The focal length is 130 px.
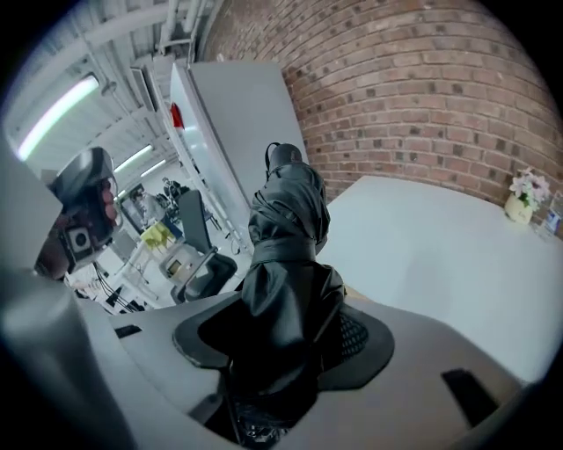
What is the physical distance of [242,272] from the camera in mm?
1315

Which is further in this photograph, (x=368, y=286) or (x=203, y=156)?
(x=203, y=156)

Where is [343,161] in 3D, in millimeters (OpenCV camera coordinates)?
(354, -369, 679)

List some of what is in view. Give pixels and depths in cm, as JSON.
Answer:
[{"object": "umbrella", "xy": [286, 229], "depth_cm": 9.7}]

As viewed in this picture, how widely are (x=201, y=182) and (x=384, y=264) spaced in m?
1.10

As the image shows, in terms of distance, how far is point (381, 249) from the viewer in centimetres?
28.6

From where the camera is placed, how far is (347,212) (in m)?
0.44

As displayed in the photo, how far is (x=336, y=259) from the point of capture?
1.026 ft

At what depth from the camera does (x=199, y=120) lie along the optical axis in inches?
14.89

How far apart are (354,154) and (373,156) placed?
0.10 meters

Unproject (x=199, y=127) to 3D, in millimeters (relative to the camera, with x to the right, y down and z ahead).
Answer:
(-317, -377, 395)

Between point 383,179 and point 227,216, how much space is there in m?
1.04

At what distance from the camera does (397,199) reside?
0.40 m

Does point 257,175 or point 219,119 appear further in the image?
point 257,175

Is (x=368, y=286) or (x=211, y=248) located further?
(x=211, y=248)

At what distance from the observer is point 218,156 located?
1.557 ft

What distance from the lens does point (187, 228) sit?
0.82m

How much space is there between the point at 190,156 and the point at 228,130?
1.743 feet
